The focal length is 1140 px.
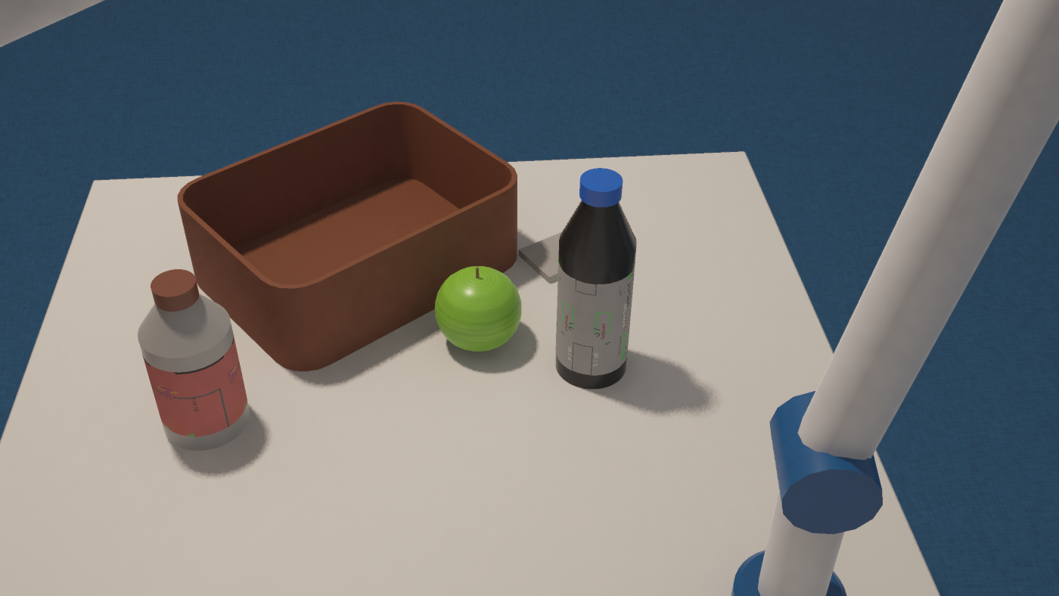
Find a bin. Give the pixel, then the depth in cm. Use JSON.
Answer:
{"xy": [342, 219], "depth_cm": 105.1}

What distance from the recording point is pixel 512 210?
967 mm

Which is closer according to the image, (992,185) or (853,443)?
(992,185)

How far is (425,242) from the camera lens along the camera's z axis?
910mm

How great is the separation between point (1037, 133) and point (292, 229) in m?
0.713

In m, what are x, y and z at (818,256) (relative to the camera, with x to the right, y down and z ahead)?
(0.584, -0.083, 2.294)

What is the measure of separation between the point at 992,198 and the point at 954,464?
150.1cm

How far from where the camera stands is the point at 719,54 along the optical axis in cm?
295.4

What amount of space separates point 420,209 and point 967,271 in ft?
2.068

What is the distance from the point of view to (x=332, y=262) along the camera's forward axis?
1002mm

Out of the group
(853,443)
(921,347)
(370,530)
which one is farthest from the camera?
(370,530)

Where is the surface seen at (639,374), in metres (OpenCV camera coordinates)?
(0.087, 0.060, 0.900)

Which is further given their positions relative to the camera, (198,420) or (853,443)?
(198,420)

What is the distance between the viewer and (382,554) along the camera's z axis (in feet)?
2.506

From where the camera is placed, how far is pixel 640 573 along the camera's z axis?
75.3 centimetres

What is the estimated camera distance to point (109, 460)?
82.6 cm

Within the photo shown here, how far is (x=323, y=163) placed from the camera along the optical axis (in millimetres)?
1036

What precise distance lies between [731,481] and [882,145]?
6.504 ft
